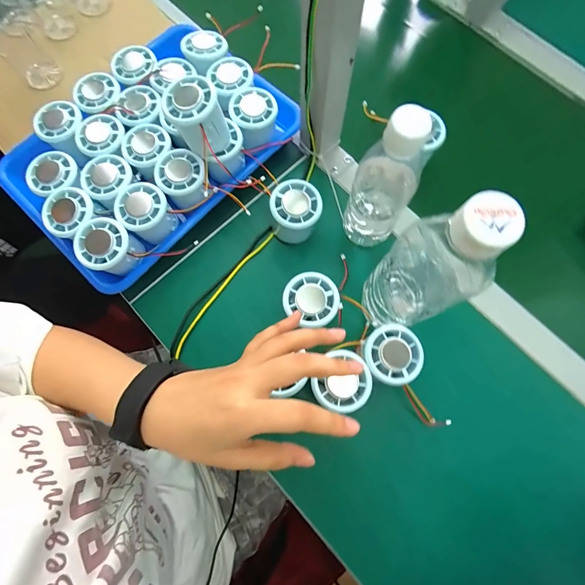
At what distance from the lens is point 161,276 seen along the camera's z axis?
1.315 ft

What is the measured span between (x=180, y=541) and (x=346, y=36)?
1.850 feet

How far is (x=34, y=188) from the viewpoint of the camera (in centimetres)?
36.8

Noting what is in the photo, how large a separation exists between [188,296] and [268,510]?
14.26 inches

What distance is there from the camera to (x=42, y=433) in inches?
9.55

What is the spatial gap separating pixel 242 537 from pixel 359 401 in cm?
34.3

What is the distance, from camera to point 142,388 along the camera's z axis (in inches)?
9.54

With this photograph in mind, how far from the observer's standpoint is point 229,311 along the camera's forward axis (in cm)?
40.3

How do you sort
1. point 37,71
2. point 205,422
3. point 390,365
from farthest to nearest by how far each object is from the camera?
point 37,71 → point 390,365 → point 205,422

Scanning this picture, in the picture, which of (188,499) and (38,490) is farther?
(188,499)

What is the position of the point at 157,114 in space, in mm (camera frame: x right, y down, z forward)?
(-161, -212, 388)

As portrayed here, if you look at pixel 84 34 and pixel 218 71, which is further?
pixel 84 34

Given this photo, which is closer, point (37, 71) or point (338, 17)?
point (338, 17)

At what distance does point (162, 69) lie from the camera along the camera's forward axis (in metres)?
0.388

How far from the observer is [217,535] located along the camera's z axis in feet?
1.463

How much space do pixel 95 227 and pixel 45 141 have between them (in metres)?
0.141

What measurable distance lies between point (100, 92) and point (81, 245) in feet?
0.669

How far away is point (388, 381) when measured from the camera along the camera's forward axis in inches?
12.28

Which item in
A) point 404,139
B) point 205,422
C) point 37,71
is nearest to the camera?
point 205,422

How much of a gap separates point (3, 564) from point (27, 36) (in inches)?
25.16

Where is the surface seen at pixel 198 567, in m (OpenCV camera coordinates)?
(-0.116, 0.339, 0.402)

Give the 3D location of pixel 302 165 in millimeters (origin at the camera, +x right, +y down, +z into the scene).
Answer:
(14, -169, 436)

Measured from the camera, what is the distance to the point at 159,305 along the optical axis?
0.411m
